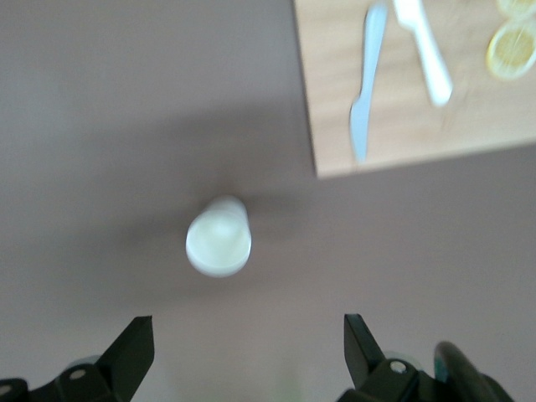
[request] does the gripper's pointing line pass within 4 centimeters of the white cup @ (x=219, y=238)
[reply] No
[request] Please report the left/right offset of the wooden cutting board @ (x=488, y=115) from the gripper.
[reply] 28.7 centimeters right
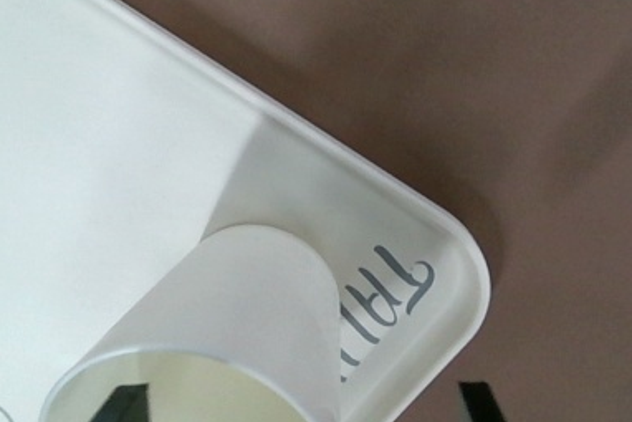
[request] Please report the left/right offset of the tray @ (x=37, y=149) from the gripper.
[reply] 9.6 centimeters left
